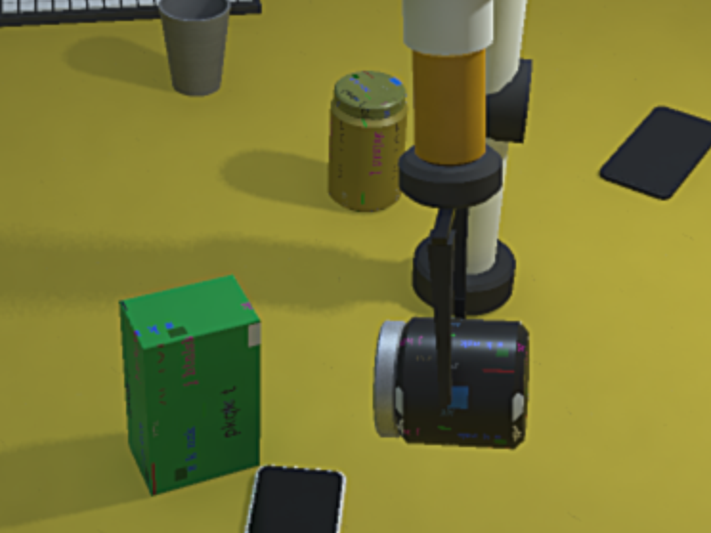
Find the distance between point [176, 41] and the jar @ [366, 140]. Answer in millimetres. Answer in a sentence.
Answer:
It's about 281 millimeters.
Which has the larger distance to the camera, the box @ [192, 383] or point [176, 41]? Tell me briefly.
Answer:
Point [176, 41], by depth.
What distance is the jar @ [366, 140] from the camera at? Answer in millimetres. Answer in a sentence.
Answer:
The jar @ [366, 140] sits about 1375 millimeters away.
Taking point [404, 390] as the reference, how far behind it is point [157, 457] in depth? Answer in millimetres. Tell me briefly.
Answer:
About 150 millimeters.
Does point [312, 493] sit beyond the 800 millimeters mark from the camera?
Answer:
yes
